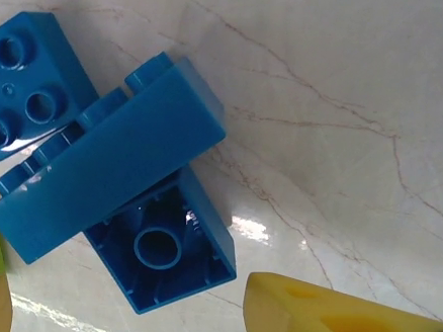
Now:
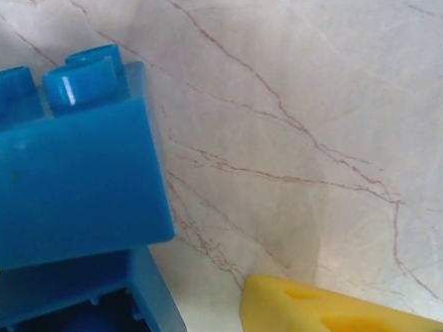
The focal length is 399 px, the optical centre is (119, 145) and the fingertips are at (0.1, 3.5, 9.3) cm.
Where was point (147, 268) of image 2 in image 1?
[193, 183]
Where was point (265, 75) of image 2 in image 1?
[275, 49]
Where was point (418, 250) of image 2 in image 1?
[419, 176]
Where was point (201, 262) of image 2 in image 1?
[245, 193]
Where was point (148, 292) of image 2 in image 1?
[194, 195]
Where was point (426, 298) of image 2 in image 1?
[435, 217]
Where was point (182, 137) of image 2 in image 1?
[221, 98]
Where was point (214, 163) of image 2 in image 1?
[246, 116]
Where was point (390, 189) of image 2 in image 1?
[386, 127]
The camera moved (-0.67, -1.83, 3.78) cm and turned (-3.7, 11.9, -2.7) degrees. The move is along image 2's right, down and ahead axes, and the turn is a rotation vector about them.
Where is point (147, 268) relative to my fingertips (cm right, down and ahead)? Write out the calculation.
In image 1: (193, 183)
Lens distortion: small
Without the rotation = (193, 183) rotated by (3.7, -11.9, 2.7) degrees = (108, 158)
Shift in y = 158 - 268 = -110 px
Pixels from centre = 158 - 145 = 13 px
Depth = (focal length × move down - pixels from centre × move ahead) / shift = (399 × (-1.83) - 13 × 3.78) / (-110) = (-730.17 - 49.14) / (-110) = -779.31 / (-110) = 7.1 cm
Right of the camera = (x - centre x) × depth / focal length = (147 - 119) × 7.1 / 399 = 0.5 cm
Down from the camera = (y - centre y) × depth / focal length = (268 - 145) × 7.1 / 399 = 2.2 cm
Offset = (right, down, depth) - fingertips = (0.5, 2.2, 7.1) - (0.1, 3.5, 9.3) = (0.4, -1.3, -2.2) cm
Between the fingers? no
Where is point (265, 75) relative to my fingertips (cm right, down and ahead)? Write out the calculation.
In image 1: (275, 49)
Lens distortion: small
Without the rotation = (275, 49) rotated by (3.7, -11.9, 2.7) degrees = (192, 33)
Shift in x = 192 - 265 = -73 px
Pixels from centre = 192 - 119 = 73 px
Depth = (focal length × move right - pixels from centre × move ahead) / shift = (399 × (-0.67) - 73 × 3.78) / (-73) = (-267.33 - 275.94) / (-73) = -543.27 / (-73) = 7.4 cm
Right of the camera = (x - centre x) × depth / focal length = (265 - 119) × 7.4 / 399 = 2.7 cm
Down from the camera = (y - centre y) × depth / focal length = (75 - 145) × 7.4 / 399 = -1.3 cm
Offset = (right, down, depth) - fingertips = (2.7, -1.3, 7.4) - (0.1, 3.5, 9.3) = (2.6, -4.8, -1.9) cm
Between the fingers? no
